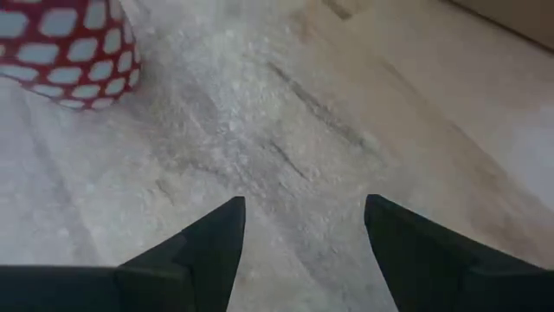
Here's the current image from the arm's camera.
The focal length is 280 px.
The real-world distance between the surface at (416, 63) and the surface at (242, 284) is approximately 18.4 cm.
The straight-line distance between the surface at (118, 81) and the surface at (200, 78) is 5.2 cm.
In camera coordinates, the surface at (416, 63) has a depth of 19.8 cm.
